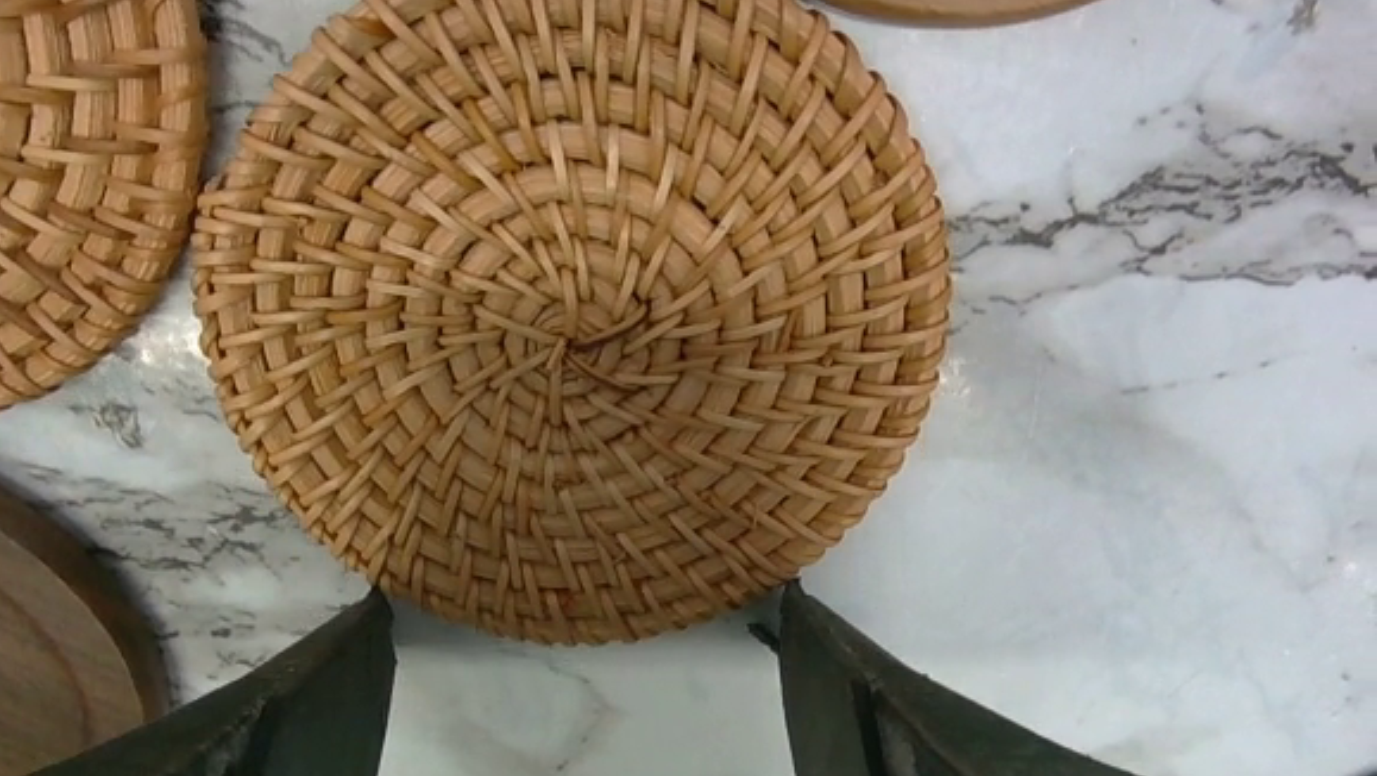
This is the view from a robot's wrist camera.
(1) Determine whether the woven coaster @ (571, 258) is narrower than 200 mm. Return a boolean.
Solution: true
